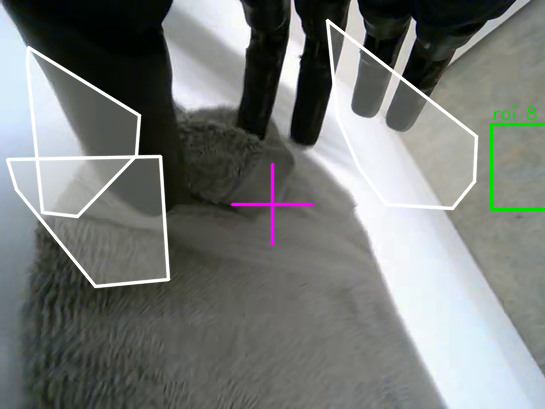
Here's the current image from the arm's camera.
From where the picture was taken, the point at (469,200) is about 637 mm away.
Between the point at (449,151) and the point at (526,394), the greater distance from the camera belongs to the point at (449,151).
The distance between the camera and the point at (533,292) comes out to 529 mm.
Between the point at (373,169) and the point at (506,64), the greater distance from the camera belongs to the point at (506,64).
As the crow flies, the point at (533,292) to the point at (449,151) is 302 mm.
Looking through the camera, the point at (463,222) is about 634 mm away.
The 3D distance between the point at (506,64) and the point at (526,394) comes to 588 mm.
